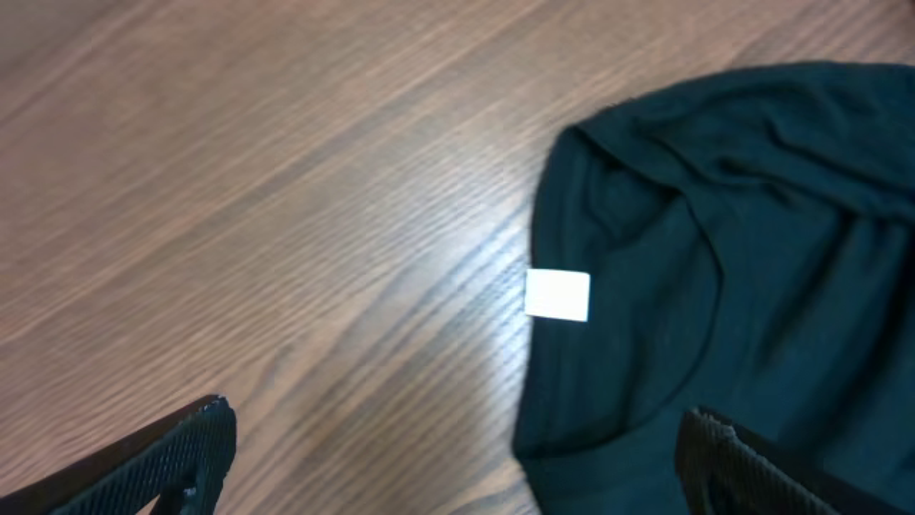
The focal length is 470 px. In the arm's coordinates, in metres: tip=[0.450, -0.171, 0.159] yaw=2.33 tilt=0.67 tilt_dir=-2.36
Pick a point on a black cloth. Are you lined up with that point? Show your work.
Black cloth: pixel (725, 193)
Going straight down, the gripper lands at: (459, 382)
Error right in the picture: about 0.154 m
Error up in the picture: about 0.109 m
Picture right, in the arm's axes = (cos(yaw), sin(yaw)) = (cos(2.33), sin(2.33)) = (-0.688, 0.725)
Picture up, in the arm's axes = (-sin(yaw), cos(yaw)) = (-0.725, -0.688)
Move = error right * picture right + error up * picture up = 0.154 * (-0.688, 0.725) + 0.109 * (-0.725, -0.688) = (-0.185, 0.037) m
Target = tip + move = (0.450, -0.171) + (-0.185, 0.037) = (0.265, -0.134) m
Distance to move = sqrt((-0.185)^2 + 0.037^2) = 0.189 m
Lined up (within 0.02 m)? 0.189 >= 0.02, so no
